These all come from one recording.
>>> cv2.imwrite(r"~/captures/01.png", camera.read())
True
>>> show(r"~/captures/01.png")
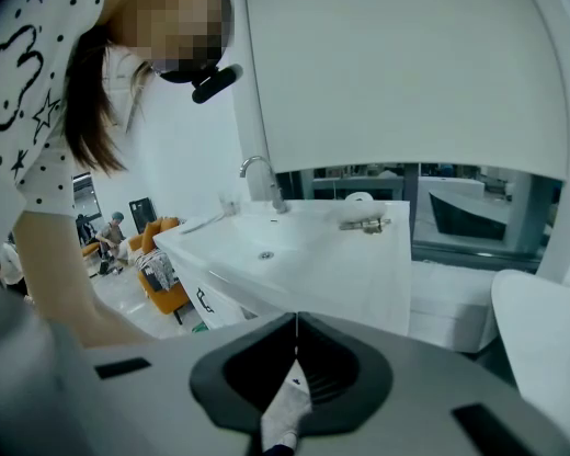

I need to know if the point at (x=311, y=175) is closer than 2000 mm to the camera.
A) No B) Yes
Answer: B)
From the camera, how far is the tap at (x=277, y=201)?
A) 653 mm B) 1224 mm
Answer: A)
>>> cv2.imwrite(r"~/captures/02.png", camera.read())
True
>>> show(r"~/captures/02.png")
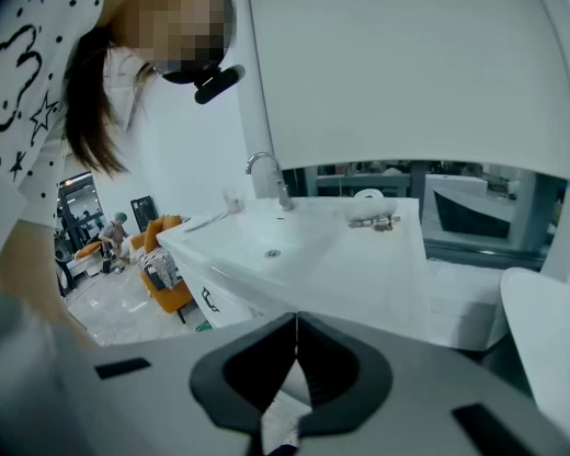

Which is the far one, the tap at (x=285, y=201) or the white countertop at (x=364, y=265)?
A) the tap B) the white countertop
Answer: A)
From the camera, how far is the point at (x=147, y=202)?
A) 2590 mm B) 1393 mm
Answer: A)
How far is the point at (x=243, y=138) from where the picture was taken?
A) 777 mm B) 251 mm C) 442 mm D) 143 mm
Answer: A)
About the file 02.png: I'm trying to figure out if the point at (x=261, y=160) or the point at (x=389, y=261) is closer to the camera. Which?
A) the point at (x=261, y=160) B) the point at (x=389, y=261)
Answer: B)
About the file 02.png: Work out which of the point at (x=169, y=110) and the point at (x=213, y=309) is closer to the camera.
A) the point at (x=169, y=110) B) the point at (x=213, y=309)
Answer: B)
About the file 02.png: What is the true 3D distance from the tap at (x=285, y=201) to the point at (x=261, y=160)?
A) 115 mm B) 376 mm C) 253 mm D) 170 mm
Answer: B)
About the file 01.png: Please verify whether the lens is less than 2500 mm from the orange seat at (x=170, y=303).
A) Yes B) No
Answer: A)
